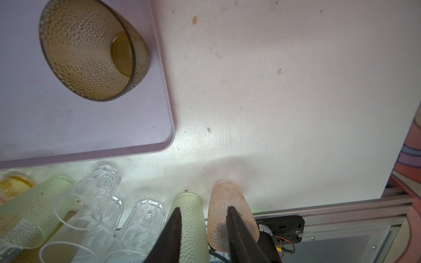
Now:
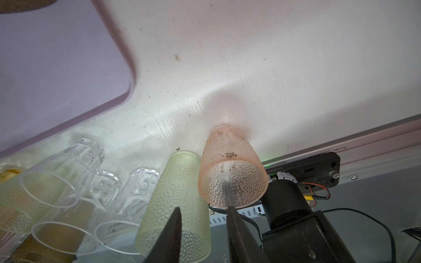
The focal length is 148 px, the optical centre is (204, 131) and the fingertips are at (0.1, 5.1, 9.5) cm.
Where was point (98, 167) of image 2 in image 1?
[113, 193]
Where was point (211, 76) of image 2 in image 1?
[229, 147]
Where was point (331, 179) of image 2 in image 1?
[296, 237]
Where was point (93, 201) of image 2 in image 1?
[102, 224]
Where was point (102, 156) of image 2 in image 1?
[119, 184]
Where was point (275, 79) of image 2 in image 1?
[271, 159]
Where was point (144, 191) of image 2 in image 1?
[147, 222]
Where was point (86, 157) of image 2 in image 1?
[108, 184]
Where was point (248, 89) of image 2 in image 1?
[251, 161]
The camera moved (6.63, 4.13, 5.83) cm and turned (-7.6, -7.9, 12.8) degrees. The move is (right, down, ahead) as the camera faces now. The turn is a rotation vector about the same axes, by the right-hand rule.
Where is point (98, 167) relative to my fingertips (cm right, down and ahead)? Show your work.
Match in image 1: (113, 193)
Lens distortion: small
With the camera's turn undone = (113, 193) rotated by (7.6, 7.9, -12.8) degrees = (154, 182)
Disparity in x = 154 - 98 = 56 px
Pixels from centre = 154 - 204 = -50 px
Depth = (focal length * move right - pixels from centre * move ahead) / disparity = (148 * 6.63 - (-50) * 5.83) / 56 = (981.24 - (-291.5)) / 56 = 1272.74 / 56 = 22.7 cm
Right of the camera: about -16.3 cm
Down from the camera: about 5.2 cm
Offset = (right, down, depth) - fingertips = (-16.3, 5.2, 22.7) - (0.1, 5.1, 9.5) = (-16.4, 0.1, 13.2) cm
Would the fingertips close on that exact spot? no
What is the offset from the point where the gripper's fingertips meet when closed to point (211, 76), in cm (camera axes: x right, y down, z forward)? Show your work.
Match in image 1: (229, 147)
Lens distortion: small, but non-square pixels can throw off triangulation
Depth by eye: about 17.9 cm
Right of the camera: about 0.9 cm
Down from the camera: about -6.3 cm
Offset = (right, down, depth) - fingertips = (0.9, -6.3, 17.9) - (0.1, 5.1, 9.5) = (0.8, -11.4, 8.4) cm
Would the fingertips close on that exact spot? no
